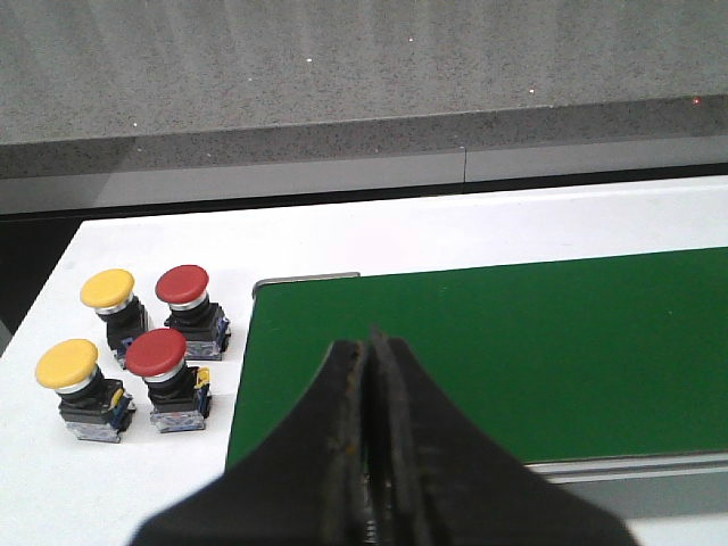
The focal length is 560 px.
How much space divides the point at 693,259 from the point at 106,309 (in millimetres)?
416

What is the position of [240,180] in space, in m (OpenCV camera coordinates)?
(-0.130, -0.071, 0.585)

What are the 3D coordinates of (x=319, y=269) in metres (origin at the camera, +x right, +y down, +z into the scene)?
(-0.043, 0.020, 0.518)

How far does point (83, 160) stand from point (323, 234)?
25.3 centimetres

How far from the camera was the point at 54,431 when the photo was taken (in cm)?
40.6

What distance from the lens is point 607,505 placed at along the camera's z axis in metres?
0.279

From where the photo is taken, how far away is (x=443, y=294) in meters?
0.386

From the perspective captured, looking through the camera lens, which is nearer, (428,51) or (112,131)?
(112,131)

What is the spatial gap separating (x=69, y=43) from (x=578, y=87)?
653 mm

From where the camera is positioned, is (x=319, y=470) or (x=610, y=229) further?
(x=610, y=229)

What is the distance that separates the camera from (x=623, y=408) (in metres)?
0.308

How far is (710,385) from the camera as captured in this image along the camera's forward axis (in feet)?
1.031

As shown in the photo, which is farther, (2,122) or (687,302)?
(2,122)

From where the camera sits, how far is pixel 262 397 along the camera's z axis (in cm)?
33.4

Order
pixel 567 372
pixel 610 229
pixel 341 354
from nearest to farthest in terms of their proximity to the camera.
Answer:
pixel 341 354 < pixel 567 372 < pixel 610 229

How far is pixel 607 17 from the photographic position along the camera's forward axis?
2.209ft

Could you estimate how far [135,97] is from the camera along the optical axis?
60.8 cm

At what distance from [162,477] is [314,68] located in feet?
1.463

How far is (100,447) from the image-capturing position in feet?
1.289

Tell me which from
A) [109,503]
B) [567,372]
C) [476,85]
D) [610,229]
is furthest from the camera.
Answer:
[476,85]

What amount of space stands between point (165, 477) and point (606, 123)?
1.575ft

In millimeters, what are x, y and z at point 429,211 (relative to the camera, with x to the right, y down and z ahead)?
(66, -38, 572)

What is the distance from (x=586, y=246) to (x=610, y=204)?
0.236 feet
